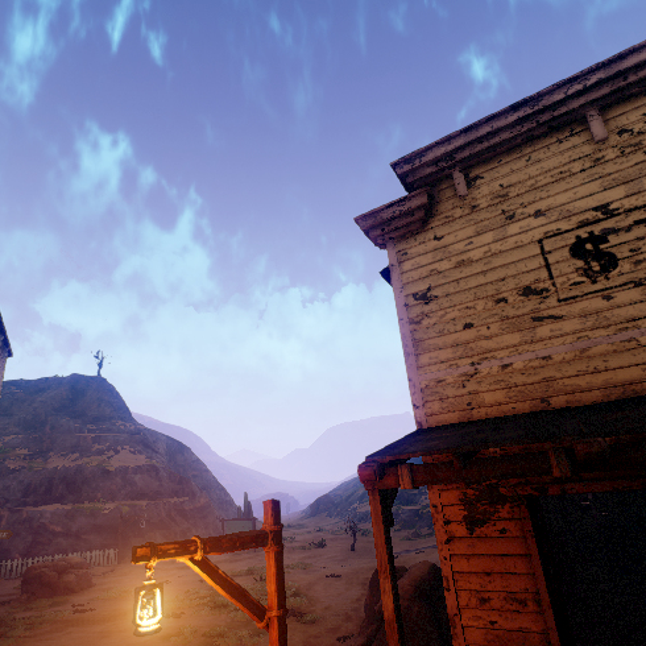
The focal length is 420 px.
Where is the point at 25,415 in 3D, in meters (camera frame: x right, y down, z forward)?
(-34.35, 10.76, 45.46)

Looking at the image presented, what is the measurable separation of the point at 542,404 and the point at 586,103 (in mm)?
4456

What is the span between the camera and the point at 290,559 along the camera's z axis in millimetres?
23341

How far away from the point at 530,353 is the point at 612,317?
3.45 feet

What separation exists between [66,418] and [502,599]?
174ft

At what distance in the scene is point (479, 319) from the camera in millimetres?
6654

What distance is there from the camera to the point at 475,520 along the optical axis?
5.82 m

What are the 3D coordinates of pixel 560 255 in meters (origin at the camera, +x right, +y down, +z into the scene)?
(3.36, -0.94, 6.39)

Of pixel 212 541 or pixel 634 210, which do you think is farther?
pixel 634 210

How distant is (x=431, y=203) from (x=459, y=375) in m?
3.06

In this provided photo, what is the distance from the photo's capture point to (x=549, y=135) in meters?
7.03

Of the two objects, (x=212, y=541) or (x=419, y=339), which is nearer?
(x=212, y=541)

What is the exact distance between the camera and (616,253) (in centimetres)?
606

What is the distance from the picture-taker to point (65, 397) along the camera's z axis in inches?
2024

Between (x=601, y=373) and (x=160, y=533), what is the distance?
102 feet

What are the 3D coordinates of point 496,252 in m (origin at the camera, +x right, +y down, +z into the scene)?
(2.64, -1.06, 6.84)

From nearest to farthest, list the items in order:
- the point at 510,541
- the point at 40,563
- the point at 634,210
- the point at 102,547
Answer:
1. the point at 510,541
2. the point at 634,210
3. the point at 40,563
4. the point at 102,547

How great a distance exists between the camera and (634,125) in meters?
6.46

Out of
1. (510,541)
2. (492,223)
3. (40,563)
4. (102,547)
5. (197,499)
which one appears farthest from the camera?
(197,499)

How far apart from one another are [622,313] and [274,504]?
5.05 m

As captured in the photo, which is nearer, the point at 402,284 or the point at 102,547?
the point at 402,284

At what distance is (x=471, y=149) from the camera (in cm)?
737

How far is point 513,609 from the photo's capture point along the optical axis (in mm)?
5314
